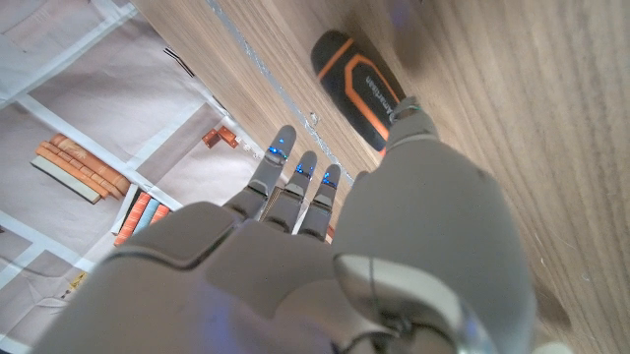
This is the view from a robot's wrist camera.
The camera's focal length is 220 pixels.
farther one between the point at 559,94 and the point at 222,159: the point at 222,159
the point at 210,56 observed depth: 13.2 inches
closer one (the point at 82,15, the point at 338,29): the point at 338,29
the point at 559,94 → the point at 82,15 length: 24.4 inches
